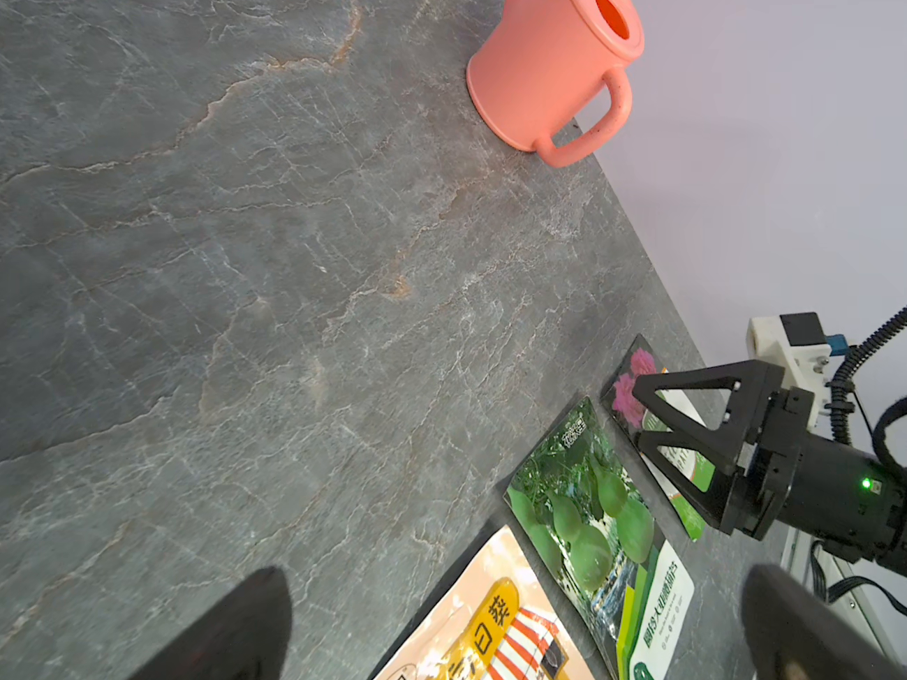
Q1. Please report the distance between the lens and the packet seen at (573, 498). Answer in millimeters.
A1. 332 millimeters

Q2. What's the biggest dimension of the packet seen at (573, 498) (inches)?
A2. 6.9 inches

